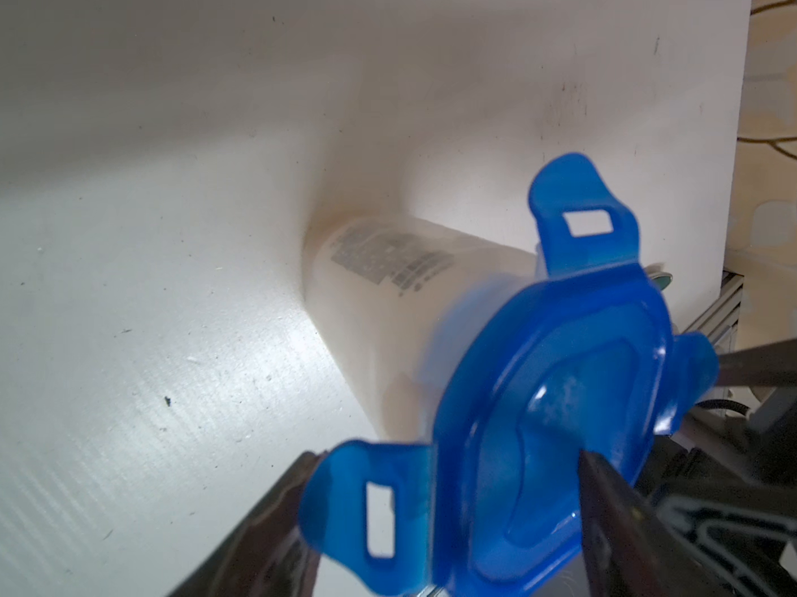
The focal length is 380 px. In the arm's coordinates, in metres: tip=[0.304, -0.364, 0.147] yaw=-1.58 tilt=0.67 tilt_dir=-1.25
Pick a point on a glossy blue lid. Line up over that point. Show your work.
Glossy blue lid: pixel (574, 374)
Spot straight below the gripper: (450, 470)
Offset right in the image ≈ 0.027 m
Offset up in the image ≈ 0.023 m
Image right, in the arm's axes = (cos(yaw), sin(yaw)) = (cos(-1.58), sin(-1.58)) = (-0.009, -1.000)
Image up, in the arm's axes = (-sin(yaw), cos(yaw)) = (1.000, -0.009)
Move = offset right × image right + offset up × image up = 0.027 × (-0.009, -1.000) + 0.023 × (1.000, -0.009) = (0.023, -0.027) m
Target = tip + move = (0.304, -0.364) + (0.023, -0.027) = (0.327, -0.391) m
Length of the move = √(0.023² + (-0.027)²) = 0.035 m
Lined up to begin with (within 0.02 m)? 0.035 ≥ 0.02, so no
